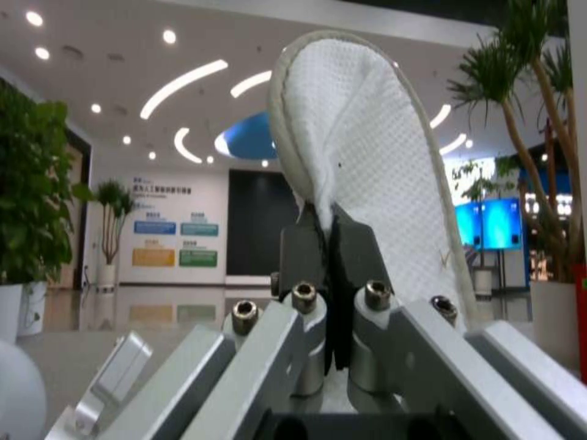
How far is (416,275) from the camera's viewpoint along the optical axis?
0.15 meters

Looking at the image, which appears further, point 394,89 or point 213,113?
point 213,113

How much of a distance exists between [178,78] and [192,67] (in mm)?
315

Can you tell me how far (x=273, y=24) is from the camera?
3.39 m

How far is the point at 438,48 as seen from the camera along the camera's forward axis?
143.72 inches

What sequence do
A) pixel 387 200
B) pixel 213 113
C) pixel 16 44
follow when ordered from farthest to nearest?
pixel 213 113, pixel 16 44, pixel 387 200

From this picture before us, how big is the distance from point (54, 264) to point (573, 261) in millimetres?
3939

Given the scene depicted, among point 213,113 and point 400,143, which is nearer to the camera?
point 400,143

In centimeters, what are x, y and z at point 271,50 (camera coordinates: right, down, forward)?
(-29.4, -158.1, 371.0)

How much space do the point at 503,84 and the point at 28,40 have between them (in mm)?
4844

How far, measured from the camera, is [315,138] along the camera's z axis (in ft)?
0.48

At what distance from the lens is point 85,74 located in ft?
13.09

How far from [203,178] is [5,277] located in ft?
12.29

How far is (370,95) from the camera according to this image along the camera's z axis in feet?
0.56

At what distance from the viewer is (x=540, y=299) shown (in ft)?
6.08

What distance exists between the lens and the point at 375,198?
0.16 m

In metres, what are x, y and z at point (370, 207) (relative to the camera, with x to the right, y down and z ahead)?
(0.040, -0.004, 0.156)

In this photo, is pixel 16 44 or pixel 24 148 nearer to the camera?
pixel 24 148

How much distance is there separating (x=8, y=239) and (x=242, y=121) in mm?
3417

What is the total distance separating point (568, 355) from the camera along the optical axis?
1.74m

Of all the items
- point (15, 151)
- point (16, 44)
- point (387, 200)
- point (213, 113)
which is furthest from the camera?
point (213, 113)

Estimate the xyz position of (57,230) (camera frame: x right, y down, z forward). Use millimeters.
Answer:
(-2145, 91, 2634)

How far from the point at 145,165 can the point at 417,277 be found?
6273mm
